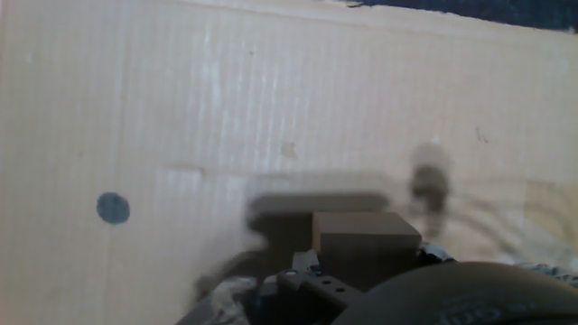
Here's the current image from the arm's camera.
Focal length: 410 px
Input: Range to the surface at (240, 157)? Tell me briefly.
Output: 27.9 cm from the camera.
Input: What's the depth of the surface at (404, 25) in this frame? Tell me briefly.
Output: Its depth is about 28.4 cm.
Input: Guess how far the surface at (536, 240) is from the lens. Tell me briefly.
Output: 30.1 cm from the camera.
